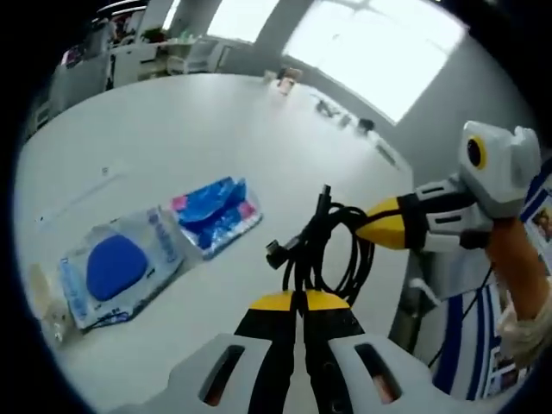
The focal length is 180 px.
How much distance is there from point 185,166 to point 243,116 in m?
0.303

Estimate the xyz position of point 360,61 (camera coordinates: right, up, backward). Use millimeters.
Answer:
(723, 1634, -1375)

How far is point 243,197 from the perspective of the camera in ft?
0.993

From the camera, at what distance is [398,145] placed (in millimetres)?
1611

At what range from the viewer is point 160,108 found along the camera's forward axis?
0.369 m

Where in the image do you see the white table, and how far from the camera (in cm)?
[172,129], 34.1 cm

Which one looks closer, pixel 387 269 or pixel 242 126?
pixel 387 269

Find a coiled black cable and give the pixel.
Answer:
(316, 239)

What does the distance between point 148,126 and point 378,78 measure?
202.7 cm

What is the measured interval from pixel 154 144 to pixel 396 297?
25.35 inches

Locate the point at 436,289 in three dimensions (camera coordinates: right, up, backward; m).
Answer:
(0.786, -0.418, -0.707)

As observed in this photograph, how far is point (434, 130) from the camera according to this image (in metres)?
1.282

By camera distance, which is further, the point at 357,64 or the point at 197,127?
the point at 357,64

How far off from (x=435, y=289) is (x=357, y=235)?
0.982 m

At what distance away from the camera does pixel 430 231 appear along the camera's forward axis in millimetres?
119

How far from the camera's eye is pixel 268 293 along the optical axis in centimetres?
24.3

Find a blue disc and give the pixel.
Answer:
[116, 267]

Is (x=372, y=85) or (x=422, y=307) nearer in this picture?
(x=422, y=307)

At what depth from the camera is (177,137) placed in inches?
13.16

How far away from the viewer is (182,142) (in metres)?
0.333
